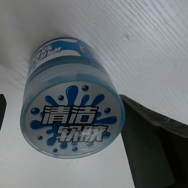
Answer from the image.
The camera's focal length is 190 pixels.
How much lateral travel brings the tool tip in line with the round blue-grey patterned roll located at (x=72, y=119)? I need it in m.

0.009 to the right

